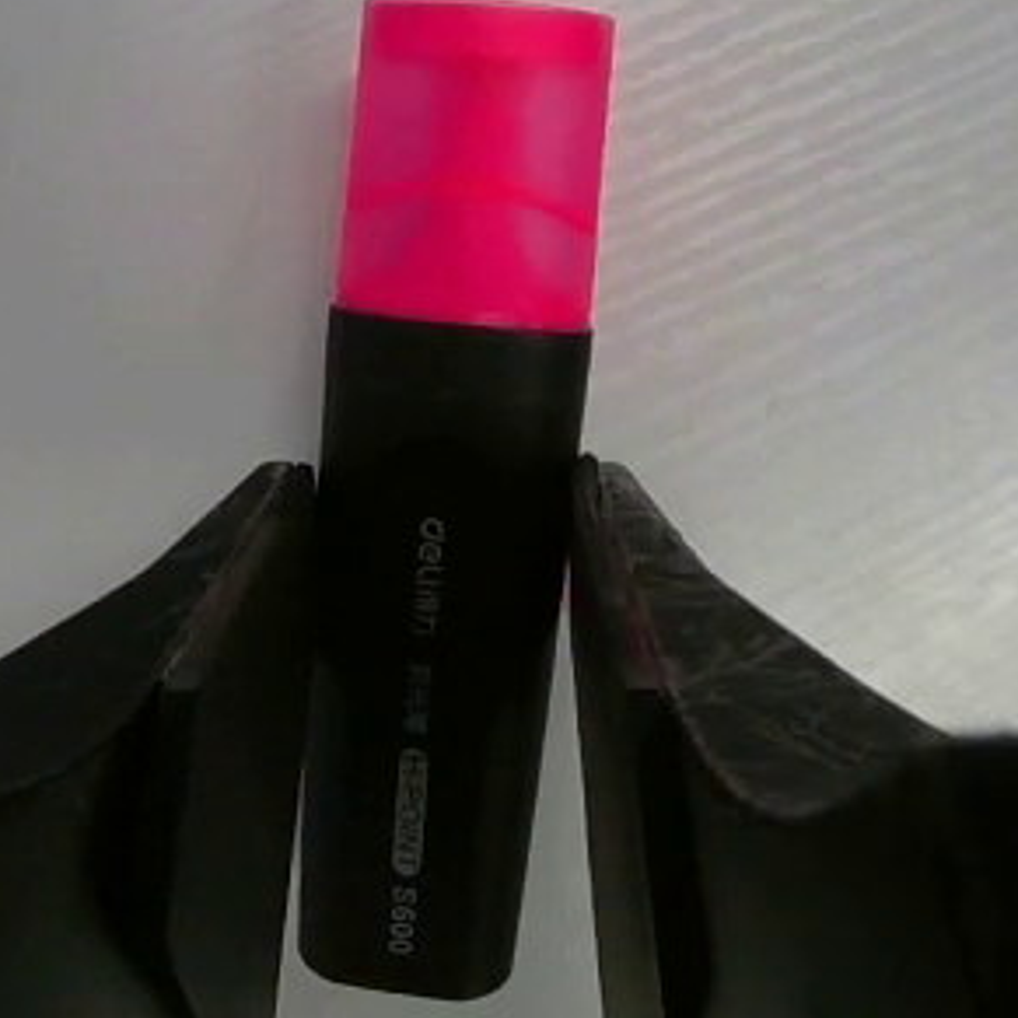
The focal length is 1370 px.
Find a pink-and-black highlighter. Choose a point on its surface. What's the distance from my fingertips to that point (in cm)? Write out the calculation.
Where the fingertips would meet: at (441, 490), depth ~ 14.9 cm
Pink-and-black highlighter: at (481, 96), depth ~ 13.7 cm
Ahead = object depth - fingertip depth = 13.7 - 14.9 = -1.2 cm
Right of the fingertips ~ 0.4 cm
Down from the fingertips ~ -4.1 cm
Straight-line distance = sqrt(ahead**2 + right**2 + down**2) = sqrt((-1.2)**2 + 0.4**2 + (-4.1)**2) = 4.3 cm
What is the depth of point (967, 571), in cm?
17.7
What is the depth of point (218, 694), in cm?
8.4
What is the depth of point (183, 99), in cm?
16.5
